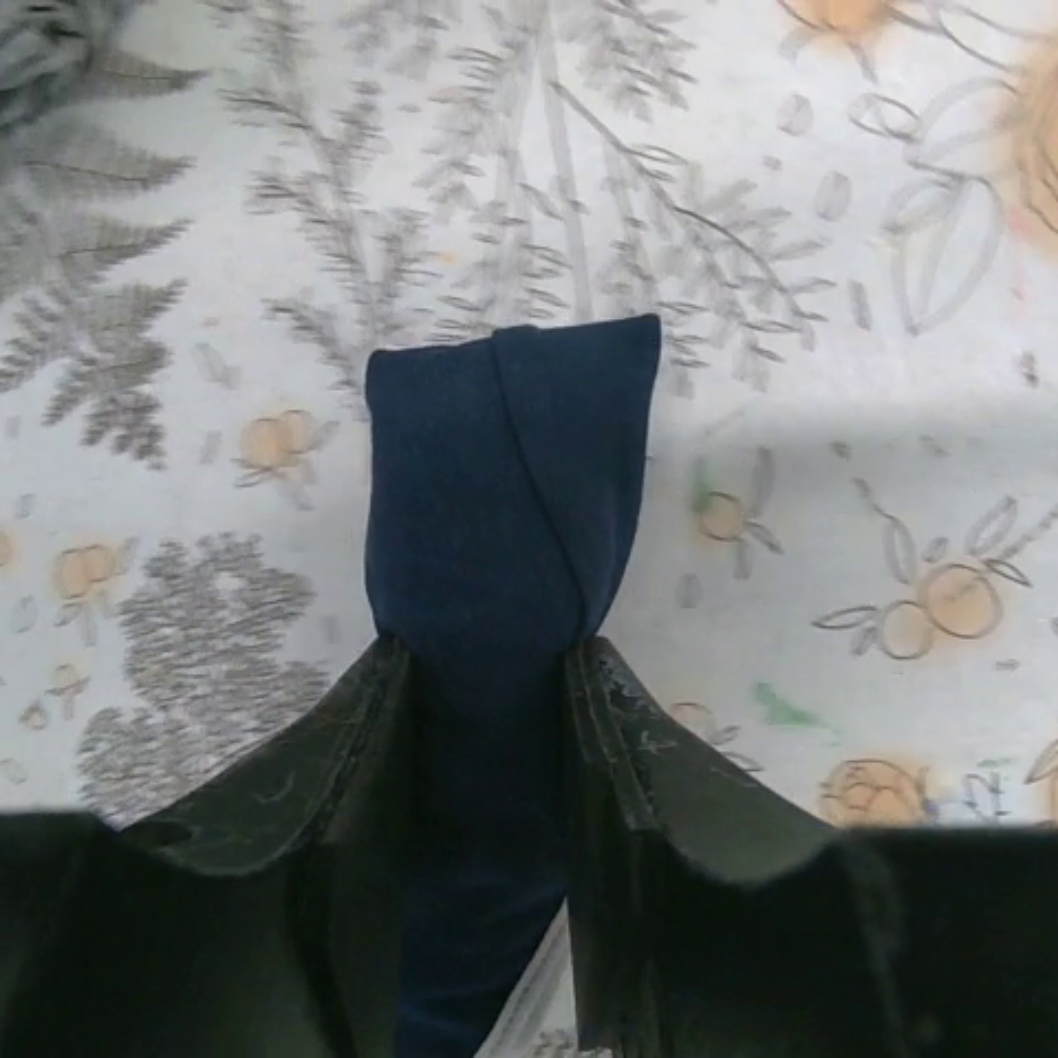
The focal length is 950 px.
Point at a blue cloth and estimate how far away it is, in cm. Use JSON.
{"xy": [514, 408], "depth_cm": 13.0}
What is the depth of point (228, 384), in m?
0.200
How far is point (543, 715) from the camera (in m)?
0.133
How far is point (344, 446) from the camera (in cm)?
19.2
